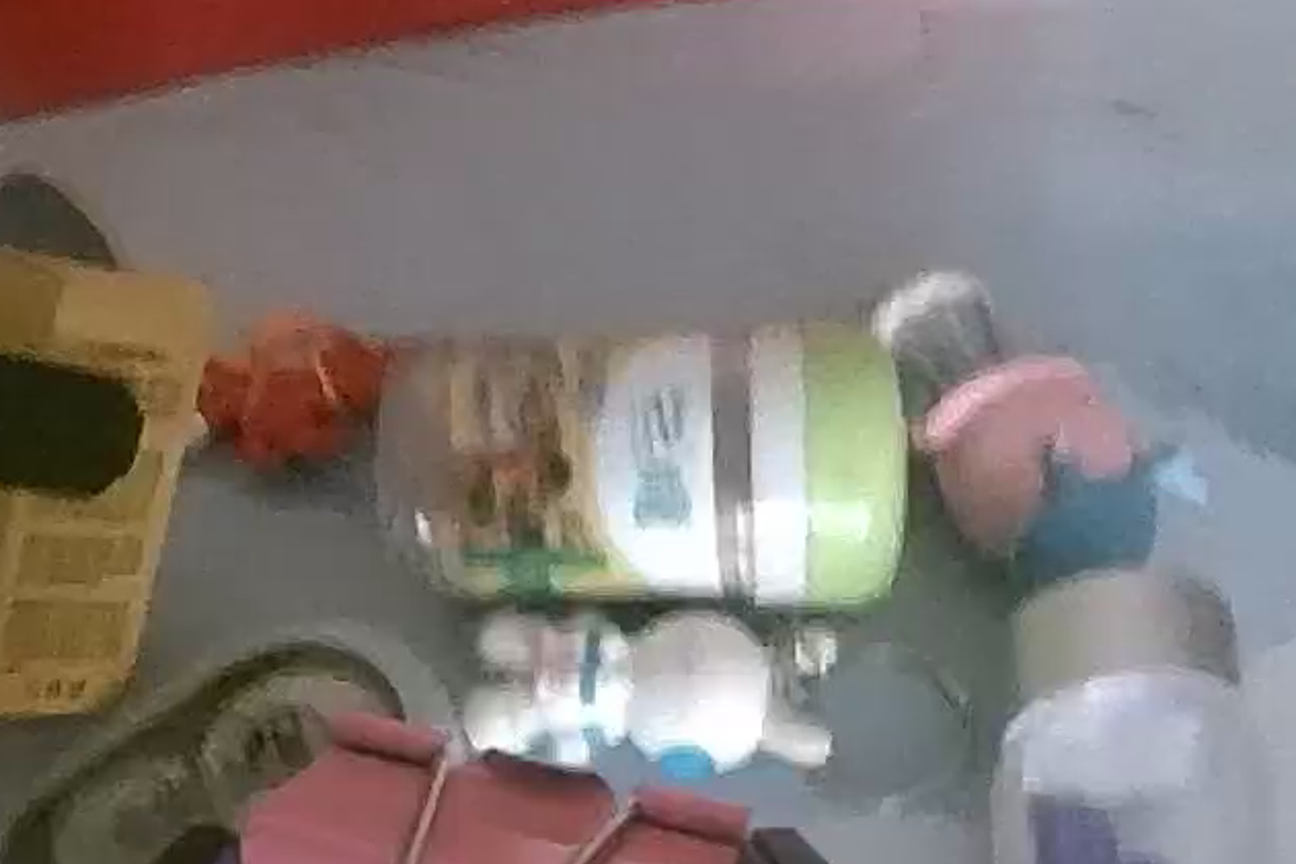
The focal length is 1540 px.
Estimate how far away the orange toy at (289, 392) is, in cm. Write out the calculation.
True size ≈ 3.1 cm
Endpoints: (267, 472), (311, 318)
Size in the image = √((311 - 267)² + (472 - 318)²) = 160 px
Distance = focal length × true size / size in the image = 1540 × 3.1 / 160 = 29.8 cm
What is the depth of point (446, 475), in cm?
23.5
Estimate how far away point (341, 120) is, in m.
0.36
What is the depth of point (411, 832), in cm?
14.5
